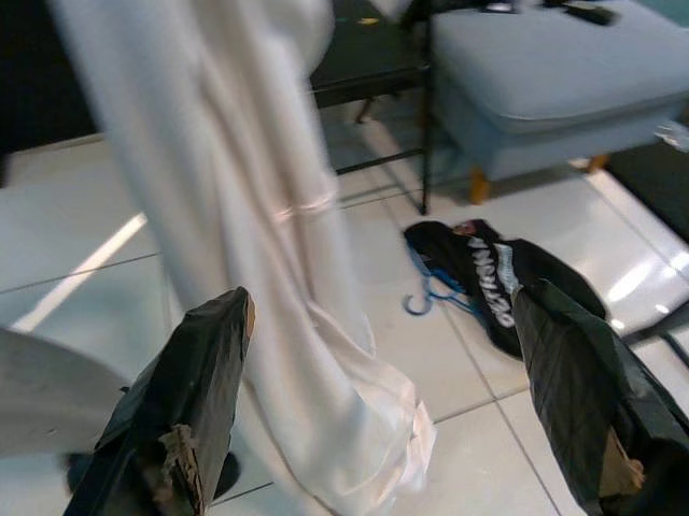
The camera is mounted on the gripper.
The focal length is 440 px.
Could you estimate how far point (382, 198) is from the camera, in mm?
1081
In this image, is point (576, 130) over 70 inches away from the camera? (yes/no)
no
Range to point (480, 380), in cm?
80.3
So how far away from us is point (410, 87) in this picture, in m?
0.847
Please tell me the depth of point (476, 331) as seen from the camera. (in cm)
86.1
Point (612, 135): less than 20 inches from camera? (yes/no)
no
